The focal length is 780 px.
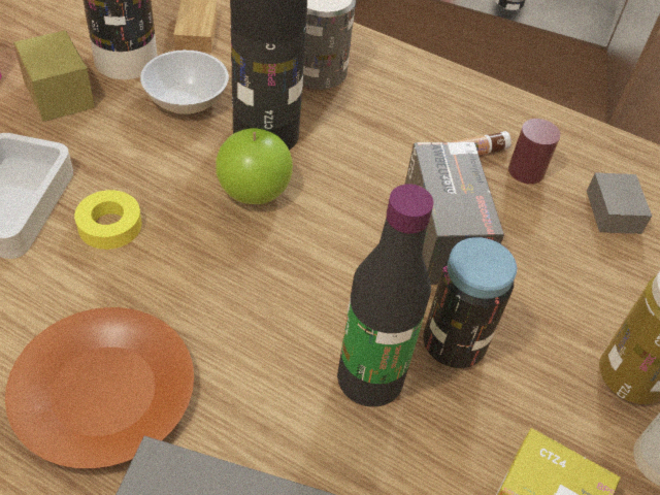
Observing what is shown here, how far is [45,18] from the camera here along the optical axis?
100.2 cm

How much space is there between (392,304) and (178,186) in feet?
1.149

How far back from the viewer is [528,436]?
25.01 inches

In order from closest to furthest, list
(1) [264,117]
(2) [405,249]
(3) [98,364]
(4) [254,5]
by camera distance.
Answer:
1. (2) [405,249]
2. (3) [98,364]
3. (4) [254,5]
4. (1) [264,117]

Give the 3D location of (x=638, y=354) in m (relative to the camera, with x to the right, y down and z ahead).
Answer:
(0.260, 0.090, 0.655)

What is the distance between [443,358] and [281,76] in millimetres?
325

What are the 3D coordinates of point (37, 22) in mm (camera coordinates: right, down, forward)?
(-373, -288, 995)

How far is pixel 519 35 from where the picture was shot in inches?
85.70

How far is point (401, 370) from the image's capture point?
646mm

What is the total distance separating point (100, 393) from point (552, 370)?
40.4 cm

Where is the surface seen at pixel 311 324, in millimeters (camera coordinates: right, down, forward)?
(-17, 72, 730)

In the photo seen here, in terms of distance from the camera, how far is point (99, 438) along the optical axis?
0.635 metres

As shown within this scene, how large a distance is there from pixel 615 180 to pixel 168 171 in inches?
19.10

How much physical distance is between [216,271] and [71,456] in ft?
0.734

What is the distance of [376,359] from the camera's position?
62.1cm

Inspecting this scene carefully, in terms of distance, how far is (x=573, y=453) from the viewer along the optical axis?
2.063 feet

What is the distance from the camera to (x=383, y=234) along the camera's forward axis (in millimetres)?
546

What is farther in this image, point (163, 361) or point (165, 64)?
point (165, 64)

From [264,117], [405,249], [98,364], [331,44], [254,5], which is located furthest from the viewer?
[331,44]

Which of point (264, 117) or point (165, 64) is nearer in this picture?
point (264, 117)

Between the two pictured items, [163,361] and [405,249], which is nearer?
[405,249]

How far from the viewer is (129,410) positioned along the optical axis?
655 millimetres

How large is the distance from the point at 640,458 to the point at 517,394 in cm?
11.3
